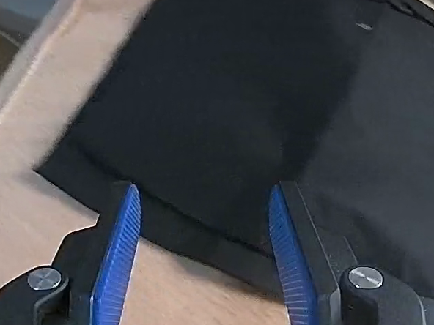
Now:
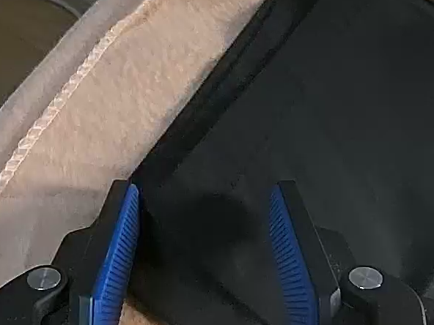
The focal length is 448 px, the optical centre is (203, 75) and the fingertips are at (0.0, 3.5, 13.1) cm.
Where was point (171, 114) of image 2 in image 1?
[93, 85]
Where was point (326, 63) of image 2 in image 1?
[204, 28]
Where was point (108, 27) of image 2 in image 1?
[44, 42]
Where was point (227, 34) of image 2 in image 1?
[129, 25]
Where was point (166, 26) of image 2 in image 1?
[87, 32]
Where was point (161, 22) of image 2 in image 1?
[82, 30]
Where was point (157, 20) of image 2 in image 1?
[79, 29]
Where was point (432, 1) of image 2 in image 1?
out of view
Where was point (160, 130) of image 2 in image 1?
[85, 98]
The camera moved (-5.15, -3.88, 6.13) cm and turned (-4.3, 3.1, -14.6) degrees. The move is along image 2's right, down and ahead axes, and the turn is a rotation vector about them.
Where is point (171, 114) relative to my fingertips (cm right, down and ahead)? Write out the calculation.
In image 1: (93, 85)
Lens distortion: small
Without the rotation = (93, 85) rotated by (4.3, -3.1, 14.6) degrees = (72, 20)
Disparity in x = 72 - 171 = -99 px
Pixels from centre = 72 - 203 = -131 px
Depth = (focal length * move right - pixels from centre * move ahead) / disparity = (448 * (-5.15) - (-131) * 6.13) / (-99) = (-2307.2 - (-803.03)) / (-99) = -1504.17 / (-99) = 15.2 cm
Right of the camera = (x - centre x) * depth / focal length = (171 - 203) * 15.2 / 448 = -1.1 cm
Down from the camera = (y - centre y) * depth / focal length = (114 - 75) * 15.2 / 448 = 1.3 cm
Offset = (right, down, depth) - fingertips = (-1.1, 1.3, 15.2) - (0.0, 3.5, 13.1) = (-1.1, -2.2, 2.1) cm
If I closed now, would that point be between the fingertips? no
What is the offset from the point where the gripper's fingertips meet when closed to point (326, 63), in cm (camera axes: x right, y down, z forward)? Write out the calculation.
In image 1: (204, 28)
Lens distortion: small
Without the rotation = (204, 28) rotated by (4.3, -3.1, 14.6) degrees = (196, -7)
Disparity in x = 196 - 326 = -130 px
Pixels from centre = 196 - 203 = -7 px
Depth = (focal length * move right - pixels from centre * move ahead) / disparity = (448 * (-5.15) - (-7) * 6.13) / (-130) = (-2307.2 - (-42.91)) / (-130) = -2264.29 / (-130) = 17.4 cm
Right of the camera = (x - centre x) * depth / focal length = (326 - 203) * 17.4 / 448 = 4.8 cm
Down from the camera = (y - centre y) * depth / focal length = (63 - 75) * 17.4 / 448 = -0.5 cm
Offset = (right, down, depth) - fingertips = (4.8, -0.5, 17.4) - (0.0, 3.5, 13.1) = (4.8, -4.0, 4.3) cm
If I closed now, would that point be between the fingertips? no
